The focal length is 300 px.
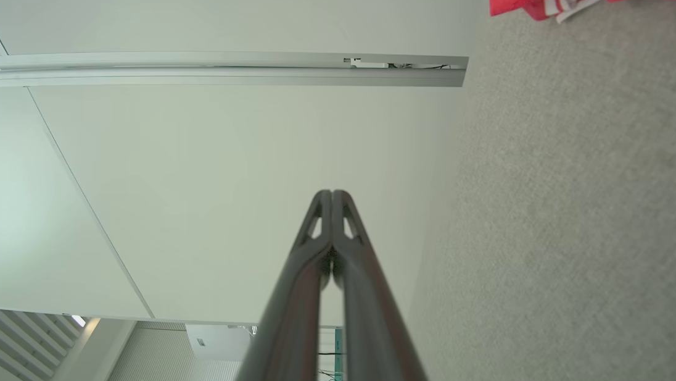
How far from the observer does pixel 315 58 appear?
0.63 m

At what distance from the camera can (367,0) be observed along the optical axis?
1.817ft

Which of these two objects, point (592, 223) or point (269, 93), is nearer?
point (592, 223)

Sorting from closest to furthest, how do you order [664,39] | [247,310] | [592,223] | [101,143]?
[664,39] → [592,223] → [101,143] → [247,310]

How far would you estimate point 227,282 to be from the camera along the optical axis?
1085mm

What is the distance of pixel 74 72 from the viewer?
2.159ft

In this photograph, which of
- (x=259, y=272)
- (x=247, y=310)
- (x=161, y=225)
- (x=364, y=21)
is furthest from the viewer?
(x=247, y=310)

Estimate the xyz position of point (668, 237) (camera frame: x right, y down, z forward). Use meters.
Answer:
(0.135, 0.019, 0.118)

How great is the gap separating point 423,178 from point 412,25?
366 mm

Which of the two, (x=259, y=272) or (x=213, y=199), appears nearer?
(x=213, y=199)

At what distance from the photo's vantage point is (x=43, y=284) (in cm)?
115.6

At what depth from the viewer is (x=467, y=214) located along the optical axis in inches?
12.38

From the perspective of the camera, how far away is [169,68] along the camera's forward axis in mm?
649

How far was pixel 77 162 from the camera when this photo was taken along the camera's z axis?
0.81 m

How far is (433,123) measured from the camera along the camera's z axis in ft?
2.29

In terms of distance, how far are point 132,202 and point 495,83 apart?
3.233 ft

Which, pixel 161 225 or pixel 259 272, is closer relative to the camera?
pixel 161 225

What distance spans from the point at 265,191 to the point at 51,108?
0.56 m

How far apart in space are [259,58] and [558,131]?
591 millimetres

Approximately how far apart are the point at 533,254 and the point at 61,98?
979 mm

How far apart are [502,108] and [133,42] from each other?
2.366ft

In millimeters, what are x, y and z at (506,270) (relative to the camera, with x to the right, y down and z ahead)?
(132, 62, 236)

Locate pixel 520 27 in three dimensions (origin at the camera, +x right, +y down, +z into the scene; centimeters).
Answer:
(13.9, -12.4, 22.3)
